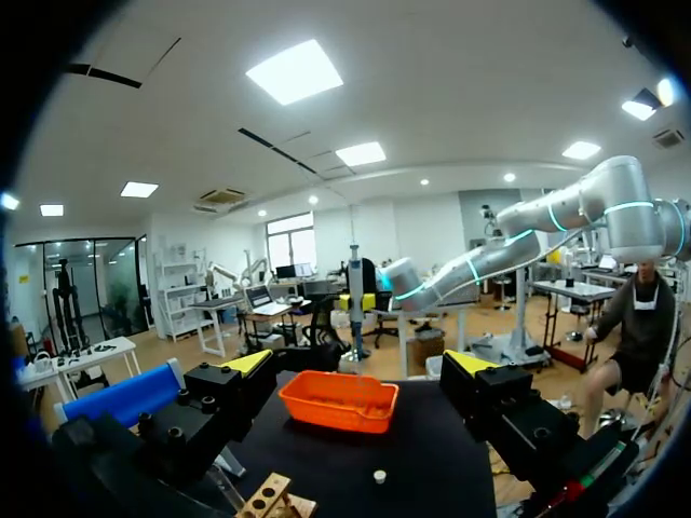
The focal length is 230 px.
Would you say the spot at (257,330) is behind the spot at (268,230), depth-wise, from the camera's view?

Nope.

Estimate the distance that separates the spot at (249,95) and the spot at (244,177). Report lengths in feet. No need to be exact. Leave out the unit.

6

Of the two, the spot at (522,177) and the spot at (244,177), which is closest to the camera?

spot at (244,177)

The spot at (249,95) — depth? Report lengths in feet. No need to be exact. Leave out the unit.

4

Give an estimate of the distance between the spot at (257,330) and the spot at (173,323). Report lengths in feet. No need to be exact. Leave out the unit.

7

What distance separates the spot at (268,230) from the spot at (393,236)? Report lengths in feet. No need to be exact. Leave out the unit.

12

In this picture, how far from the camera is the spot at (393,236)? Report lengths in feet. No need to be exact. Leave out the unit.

17

